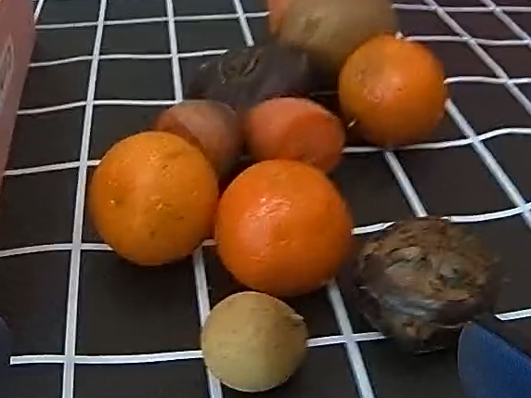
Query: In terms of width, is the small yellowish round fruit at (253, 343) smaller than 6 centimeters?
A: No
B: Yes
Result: B: Yes
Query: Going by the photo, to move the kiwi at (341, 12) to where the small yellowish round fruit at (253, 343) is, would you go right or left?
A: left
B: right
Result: A: left
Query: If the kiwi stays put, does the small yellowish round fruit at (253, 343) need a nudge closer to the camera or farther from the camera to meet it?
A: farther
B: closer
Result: A: farther
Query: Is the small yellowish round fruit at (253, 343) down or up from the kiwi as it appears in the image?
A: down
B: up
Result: A: down
